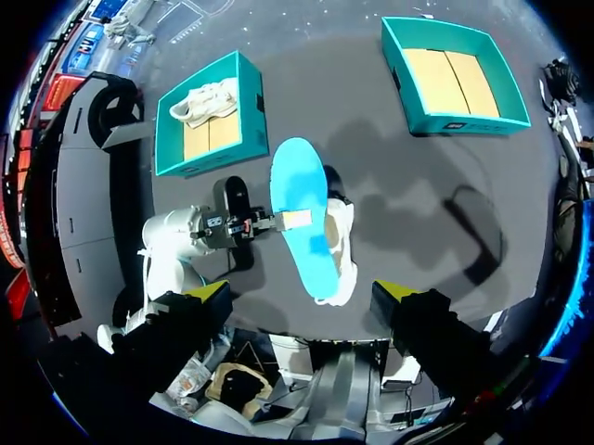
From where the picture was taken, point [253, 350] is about 1552 millimeters away.
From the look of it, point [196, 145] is 616 millimeters from the camera.
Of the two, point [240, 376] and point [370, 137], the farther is point [240, 376].
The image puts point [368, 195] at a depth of 481 millimeters.
